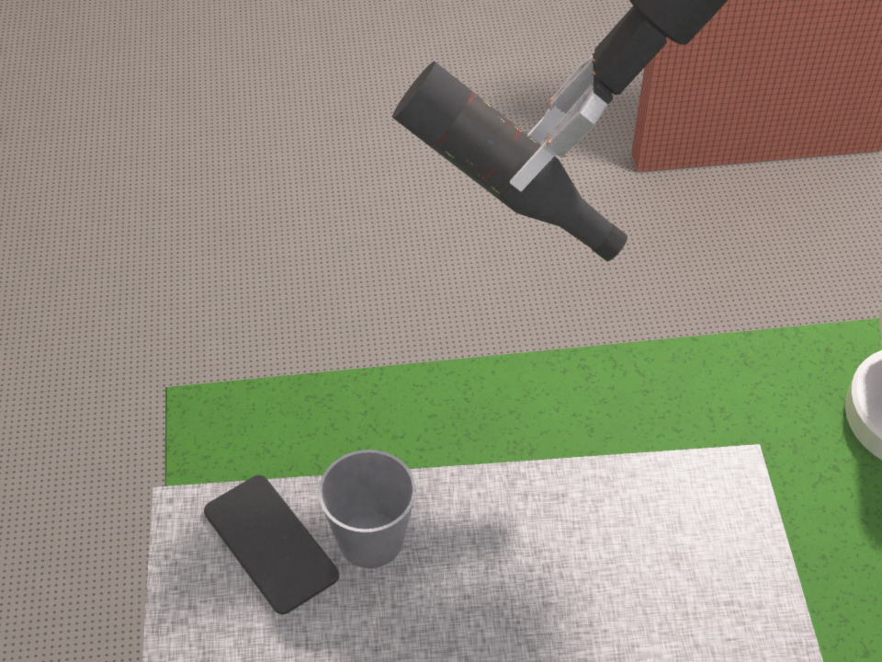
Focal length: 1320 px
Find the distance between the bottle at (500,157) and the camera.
about 1.13 metres

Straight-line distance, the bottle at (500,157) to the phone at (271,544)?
about 0.42 metres

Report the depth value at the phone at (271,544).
about 1.24 metres

